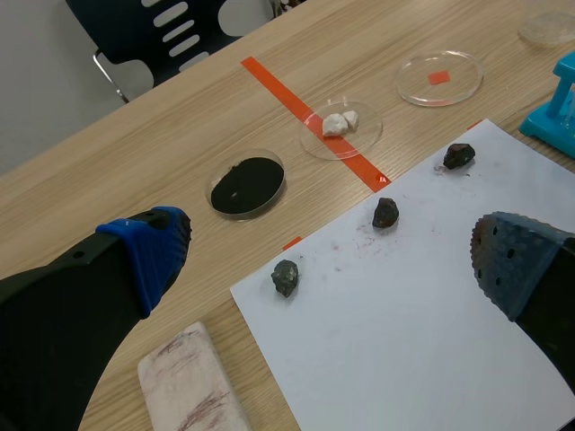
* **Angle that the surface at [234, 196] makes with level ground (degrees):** 2°
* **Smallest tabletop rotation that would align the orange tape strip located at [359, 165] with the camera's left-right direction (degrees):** 61°
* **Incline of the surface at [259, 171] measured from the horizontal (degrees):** 3°
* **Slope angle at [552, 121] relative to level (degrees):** 10°
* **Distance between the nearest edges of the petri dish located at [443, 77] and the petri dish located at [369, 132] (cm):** 3.7 cm
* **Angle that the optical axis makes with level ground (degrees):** 52°
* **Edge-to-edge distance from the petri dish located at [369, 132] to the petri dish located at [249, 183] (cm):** 3.1 cm
